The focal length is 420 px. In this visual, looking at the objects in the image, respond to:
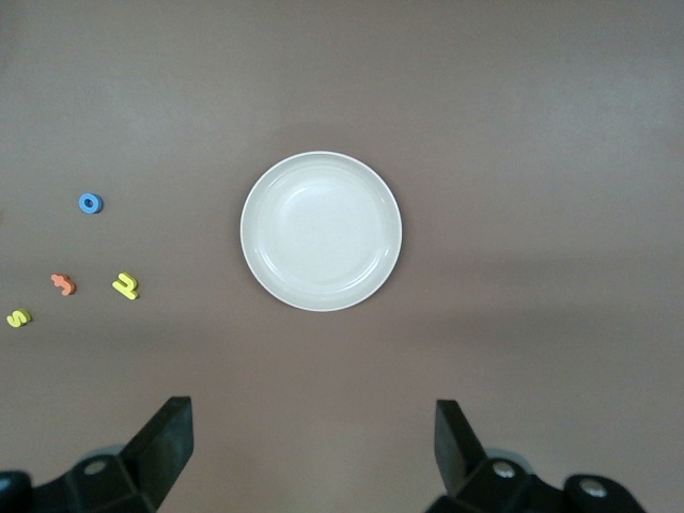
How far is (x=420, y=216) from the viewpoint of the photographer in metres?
0.53

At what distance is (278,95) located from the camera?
50.0 cm

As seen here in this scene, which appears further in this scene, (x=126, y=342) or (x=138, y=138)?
(x=126, y=342)

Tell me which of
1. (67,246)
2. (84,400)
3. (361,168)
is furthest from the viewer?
(84,400)

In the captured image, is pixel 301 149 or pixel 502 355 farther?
pixel 502 355

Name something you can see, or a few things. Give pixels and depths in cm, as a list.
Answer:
- beige plate (321,230): 52.8 cm

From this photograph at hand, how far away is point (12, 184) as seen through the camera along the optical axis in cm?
52.4

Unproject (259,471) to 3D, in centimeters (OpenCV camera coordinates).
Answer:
(-12.6, 31.5, 60.6)

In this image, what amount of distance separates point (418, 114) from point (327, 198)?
15.1 cm

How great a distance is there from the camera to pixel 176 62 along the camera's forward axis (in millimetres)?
493

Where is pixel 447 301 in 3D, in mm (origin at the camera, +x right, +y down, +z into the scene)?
(136, 58, 551)

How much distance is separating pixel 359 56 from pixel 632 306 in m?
0.48

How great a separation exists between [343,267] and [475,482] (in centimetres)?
44.1

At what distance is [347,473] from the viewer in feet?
1.99

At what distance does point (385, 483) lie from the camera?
0.61 metres

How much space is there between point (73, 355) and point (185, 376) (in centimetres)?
15.9

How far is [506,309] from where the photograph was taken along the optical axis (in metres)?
0.55

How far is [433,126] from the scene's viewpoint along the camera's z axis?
506 mm
